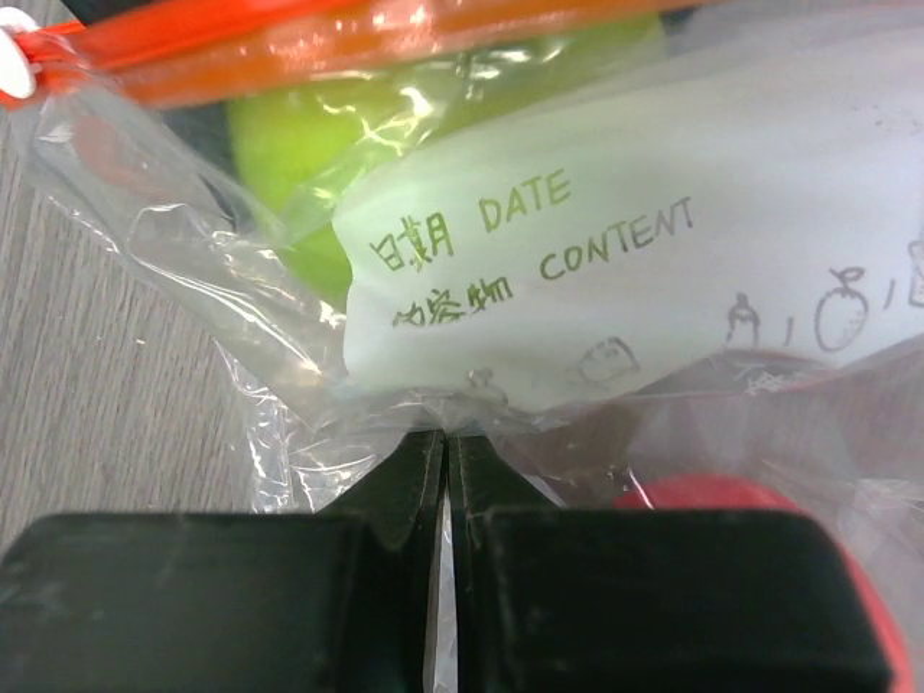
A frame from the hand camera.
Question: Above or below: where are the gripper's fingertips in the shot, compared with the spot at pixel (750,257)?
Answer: In the shot, the gripper's fingertips are below the spot at pixel (750,257).

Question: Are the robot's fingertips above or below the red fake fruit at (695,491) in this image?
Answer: The robot's fingertips appear above the red fake fruit at (695,491) in the image.

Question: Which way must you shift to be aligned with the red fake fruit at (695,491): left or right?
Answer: Right, I think.

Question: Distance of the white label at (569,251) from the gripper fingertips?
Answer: roughly 3 in

